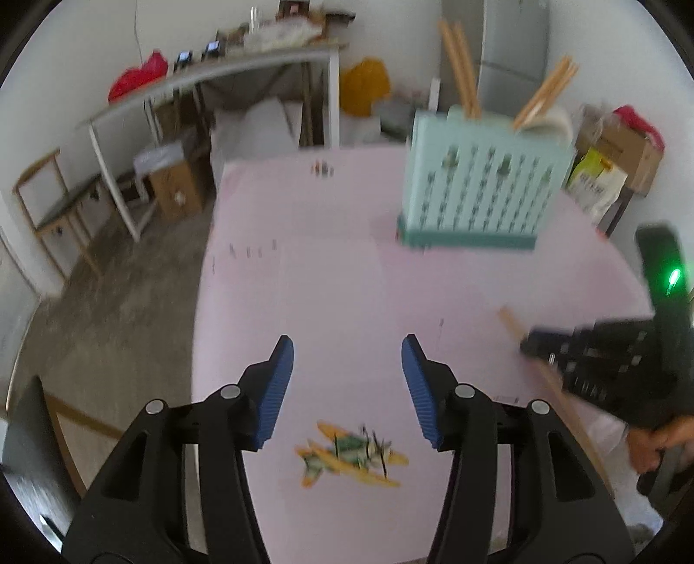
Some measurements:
1. The spot at pixel x=309, y=257 — depth, in cm? Answer in JSON.
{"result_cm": 27.3}
2. camera distance: the pink table at x=330, y=282 less than the white bench at x=217, y=74? Answer in JSON.
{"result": true}
3. Could you estimate how far the chopstick at x=512, y=326 is from the camera, in cm? Answer in JSON.
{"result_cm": 21.1}
4. How far away from the viewer does the spot at pixel x=447, y=269 sit, in cm? Answer in JSON.
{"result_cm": 26.1}
5. When you look at this photo, can you tell me which of the two, the mint-green utensil holder at x=477, y=182 or the spot at pixel x=247, y=93, is positioned farther away from the camera that took it? Answer in JSON.
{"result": "spot at pixel x=247, y=93"}
6. Which of these is closer to the viewer: the spot at pixel x=227, y=219 or the spot at pixel x=175, y=247? Answer in JSON.
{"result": "spot at pixel x=227, y=219"}
7. Could you estimate how far the spot at pixel x=322, y=496 is from the camera, in cm? Answer in JSON.
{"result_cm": 12.5}
